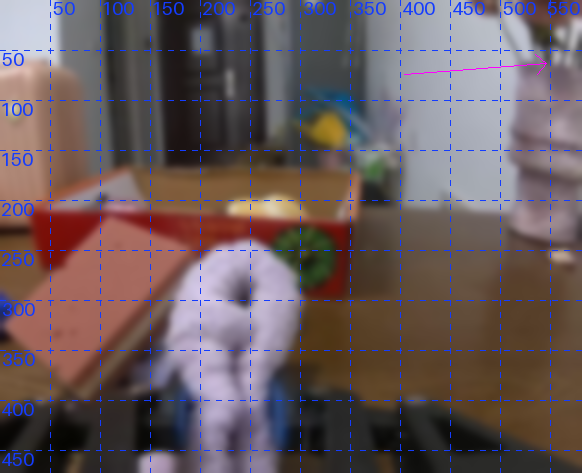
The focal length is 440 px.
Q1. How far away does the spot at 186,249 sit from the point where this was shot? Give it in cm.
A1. 23.9 centimetres

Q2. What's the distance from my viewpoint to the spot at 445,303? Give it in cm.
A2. 37.2 centimetres

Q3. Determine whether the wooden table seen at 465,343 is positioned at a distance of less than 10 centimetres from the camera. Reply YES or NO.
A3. NO

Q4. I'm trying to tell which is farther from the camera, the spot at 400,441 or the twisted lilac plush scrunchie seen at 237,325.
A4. the twisted lilac plush scrunchie seen at 237,325

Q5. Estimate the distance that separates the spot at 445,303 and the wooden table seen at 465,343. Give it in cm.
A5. 6.6 centimetres

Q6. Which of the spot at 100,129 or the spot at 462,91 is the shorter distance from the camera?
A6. the spot at 462,91

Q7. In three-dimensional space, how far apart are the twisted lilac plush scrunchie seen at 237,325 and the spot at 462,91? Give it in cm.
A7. 142.4 centimetres

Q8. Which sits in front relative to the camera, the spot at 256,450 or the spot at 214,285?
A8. the spot at 256,450

